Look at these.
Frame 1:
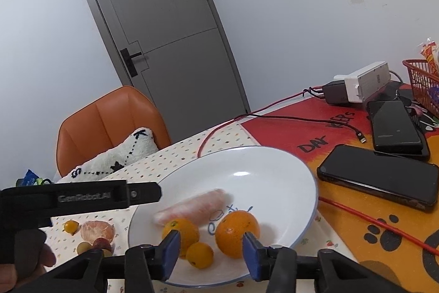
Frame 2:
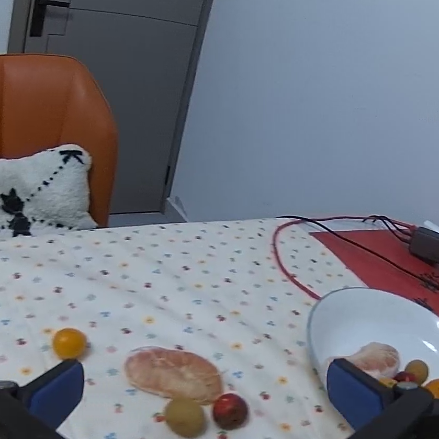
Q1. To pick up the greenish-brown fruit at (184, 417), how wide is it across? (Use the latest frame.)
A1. The real width of the greenish-brown fruit at (184, 417) is roughly 2.7 cm.

